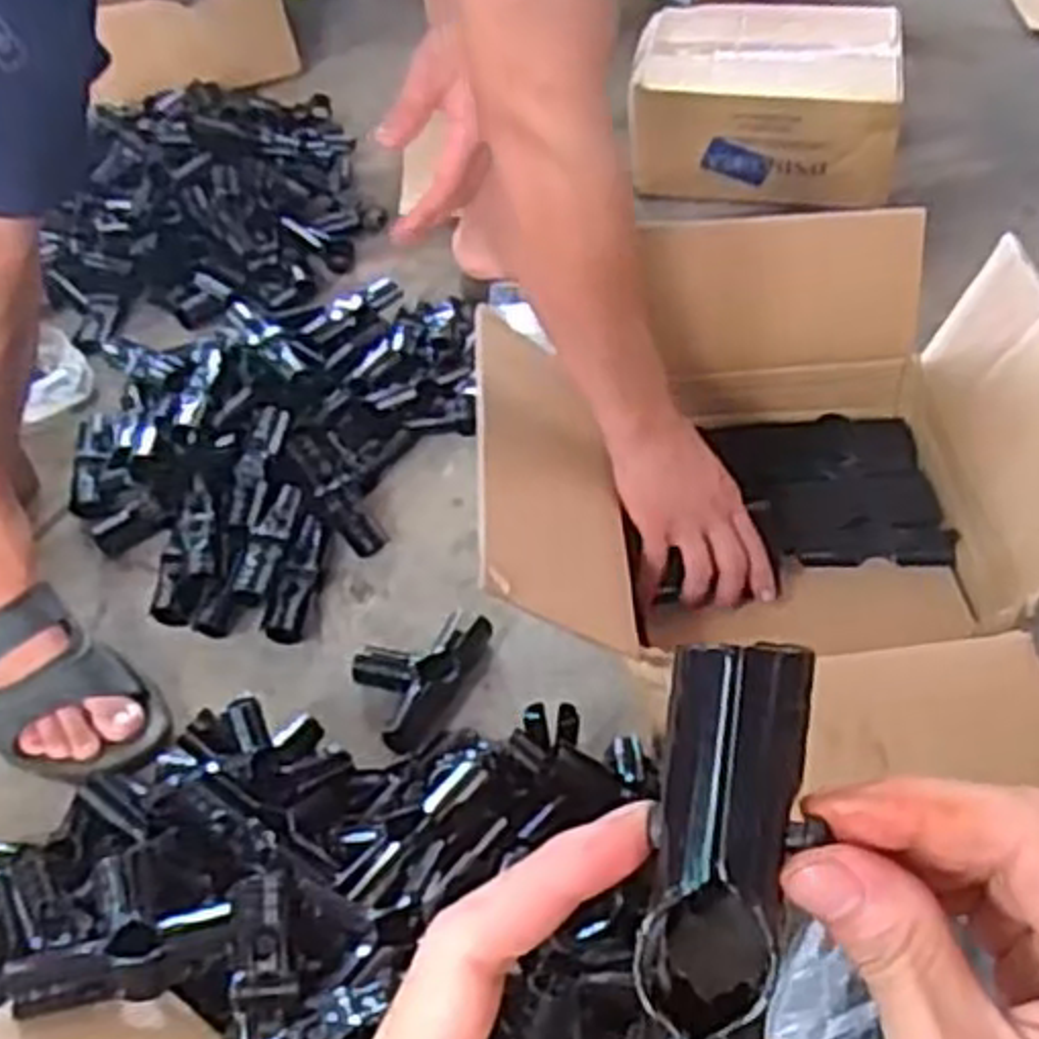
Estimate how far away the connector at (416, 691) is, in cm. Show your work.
Edges: (356, 683), (489, 618)
True size ≈ 11.9 cm
Size in the image = sqrt((489 - 356)^2 + (683 - 618)^2) = 148 px
Focal length ≈ 1250 px
Depth = focal length * true size / size in the image = 1250 * 11.9 / 148 = 100.5 cm
